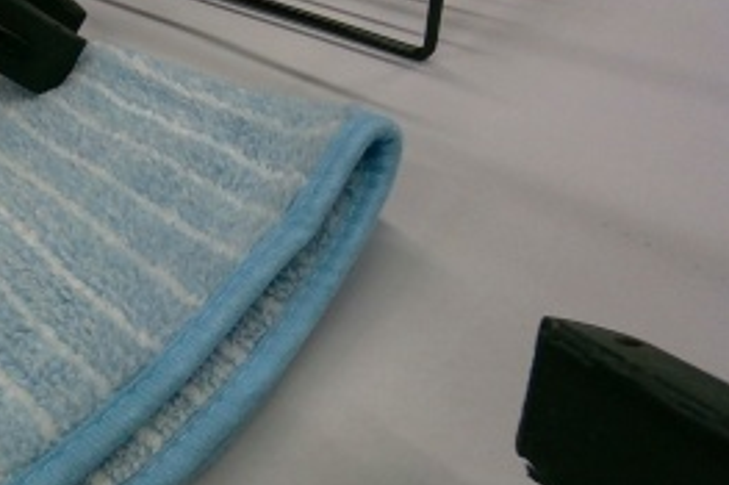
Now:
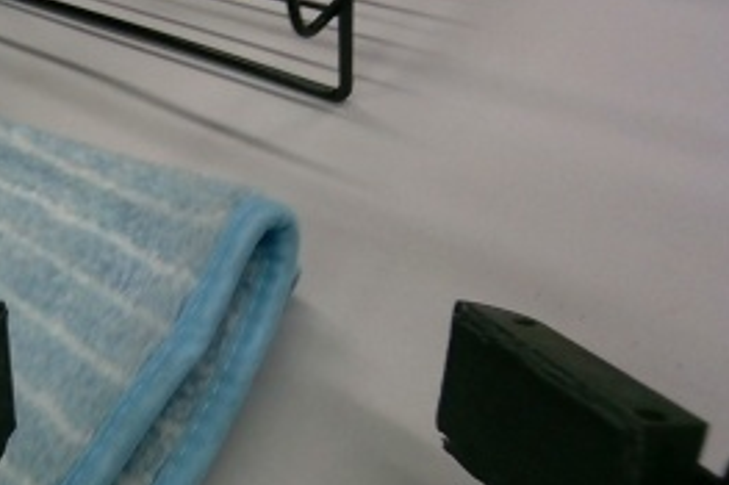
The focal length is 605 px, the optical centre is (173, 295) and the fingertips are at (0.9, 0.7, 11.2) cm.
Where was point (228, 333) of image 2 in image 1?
[328, 231]
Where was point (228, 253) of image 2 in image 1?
[340, 154]
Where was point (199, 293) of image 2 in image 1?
[310, 189]
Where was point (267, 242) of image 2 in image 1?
[371, 154]
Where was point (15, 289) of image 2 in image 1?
[133, 186]
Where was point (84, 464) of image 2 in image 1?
[198, 321]
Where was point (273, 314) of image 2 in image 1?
[371, 216]
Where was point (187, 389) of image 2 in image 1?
[290, 273]
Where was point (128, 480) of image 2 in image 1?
[231, 346]
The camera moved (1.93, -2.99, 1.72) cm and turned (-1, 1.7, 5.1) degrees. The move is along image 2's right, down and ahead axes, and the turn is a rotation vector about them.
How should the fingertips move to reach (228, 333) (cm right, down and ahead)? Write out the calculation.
Same point in image 1: (328, 231)
Lens distortion: small
Without the rotation = (328, 231) rotated by (1, -1.7, -5.1) degrees = (303, 208)
Parallax in y = 208 - 333 = -125 px
Pixels from centre = 208 - 295 = -87 px
Depth = (focal length × move down - pixels from centre × move ahead) / parallax = (605 × (-2.99) - (-87) × 1.72) / (-125) = (-1808.95 - (-149.64)) / (-125) = -1659.31 / (-125) = 13.3 cm
Right of the camera = (x - centre x) × depth / focal length = (228 - 173) × 13.3 / 605 = 1.2 cm
Down from the camera = (y - centre y) × depth / focal length = (333 - 295) × 13.3 / 605 = 0.8 cm
From the fingertips = (right, down, depth) - fingertips = (1.2, 0.8, 13.3) - (0.9, 0.7, 11.2) = (0.3, 0.1, 2.1) cm
Would the fingertips close on that exact spot? no
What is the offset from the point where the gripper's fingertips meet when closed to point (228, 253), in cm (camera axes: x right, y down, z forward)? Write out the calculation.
Same point in image 1: (340, 154)
Lens distortion: small
Without the rotation = (340, 154) rotated by (1, -1.7, -5.1) degrees = (308, 130)
Parallax in y = 130 - 253 = -123 px
Pixels from centre = 130 - 295 = -165 px
Depth = (focal length × move down - pixels from centre × move ahead) / parallax = (605 × (-2.99) - (-165) × 1.72) / (-123) = (-1808.95 - (-283.8)) / (-123) = -1525.15 / (-123) = 12.4 cm
Right of the camera = (x - centre x) × depth / focal length = (228 - 173) × 12.4 / 605 = 1.1 cm
Down from the camera = (y - centre y) × depth / focal length = (253 - 295) × 12.4 / 605 = -0.9 cm
From the fingertips = (right, down, depth) - fingertips = (1.1, -0.9, 12.4) - (0.9, 0.7, 11.2) = (0.2, -1.6, 1.2) cm
Would the fingertips close on that exact spot? no
